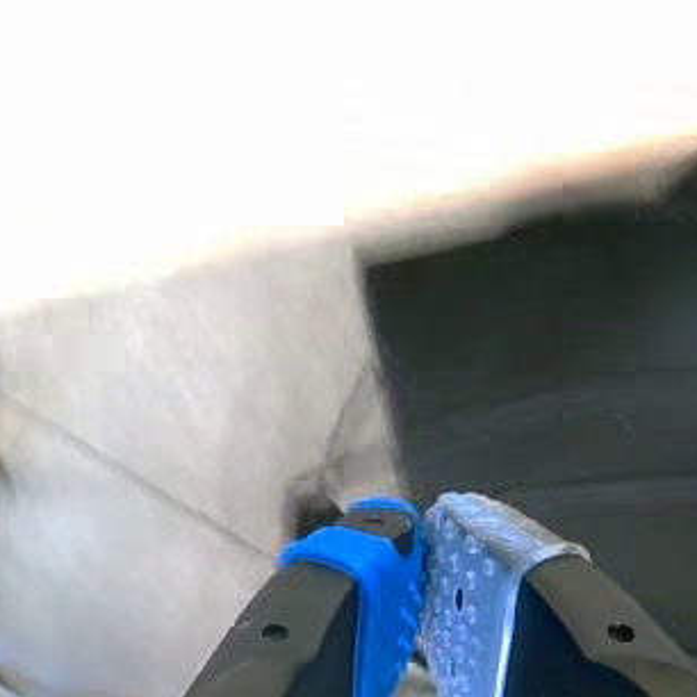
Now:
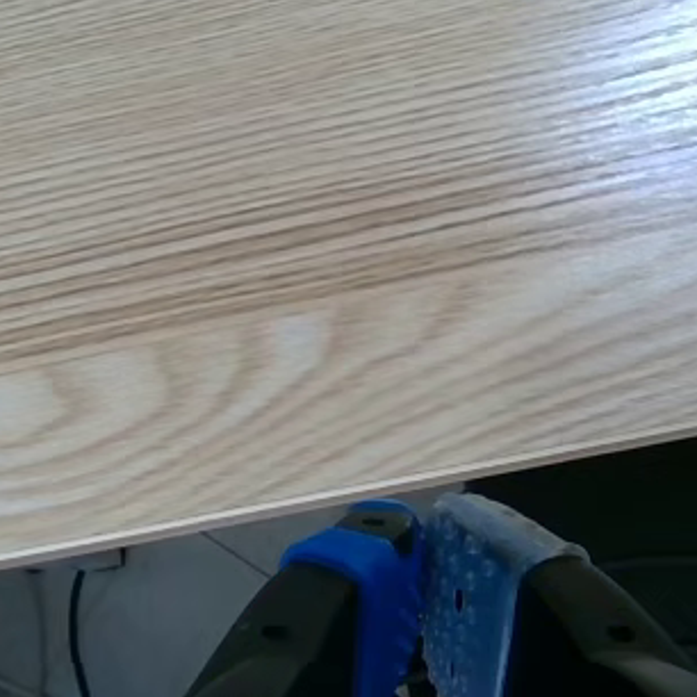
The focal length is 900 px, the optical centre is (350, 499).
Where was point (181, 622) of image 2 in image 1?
[64, 542]
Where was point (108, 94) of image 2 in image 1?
out of view
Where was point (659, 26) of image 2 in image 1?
out of view
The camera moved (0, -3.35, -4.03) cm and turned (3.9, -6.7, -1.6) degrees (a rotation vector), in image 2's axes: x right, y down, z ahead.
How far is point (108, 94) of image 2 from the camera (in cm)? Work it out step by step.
Same point in image 1: out of view, so can't triangulate
Estimated depth ≈ 17.1 cm
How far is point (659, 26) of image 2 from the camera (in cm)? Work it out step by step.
Same point in image 1: out of view, so can't triangulate
Estimated depth ≈ 16.3 cm
